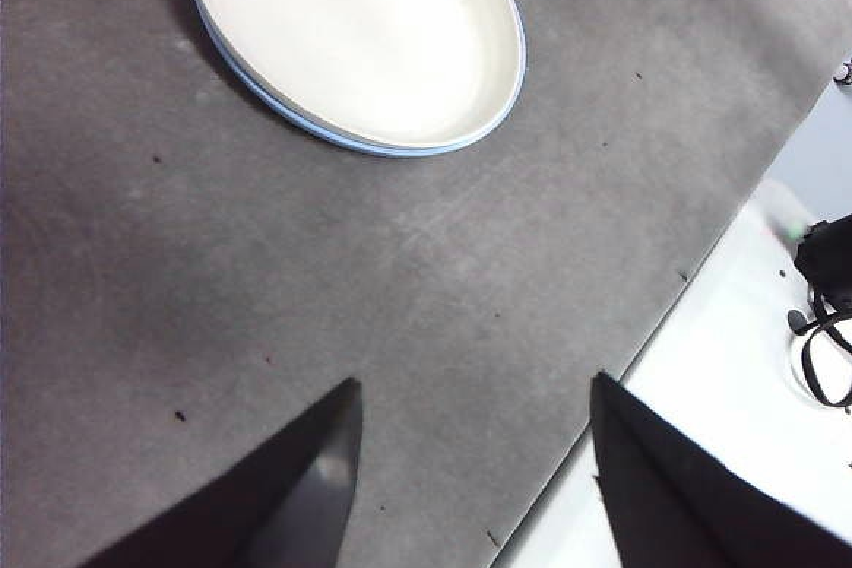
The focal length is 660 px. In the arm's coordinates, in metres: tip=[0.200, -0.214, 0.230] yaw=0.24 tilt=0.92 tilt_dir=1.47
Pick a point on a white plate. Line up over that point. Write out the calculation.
White plate: at (358, 2)
Where the gripper would land: (292, 509)
Gap right in the image: about 0.000 m
Gap up in the image: about 0.287 m
Image right, in the arm's axes = (cos(yaw), sin(yaw)) = (cos(0.24), sin(0.24)) = (0.971, 0.238)
Image up, in the arm's axes = (-sin(yaw), cos(yaw)) = (-0.238, 0.971)
Move = gap right * image right + gap up * image up = 0.000 * (0.971, 0.238) + 0.287 * (-0.238, 0.971) = (-0.068, 0.279) m
New position = tip + move = (0.200, -0.214) + (-0.068, 0.279) = (0.132, 0.065) m
Distance to move = sqrt((-0.068)^2 + 0.279^2) = 0.287 m
Lined up to begin with (within 0.02 m)? 0.287 >= 0.02, so no
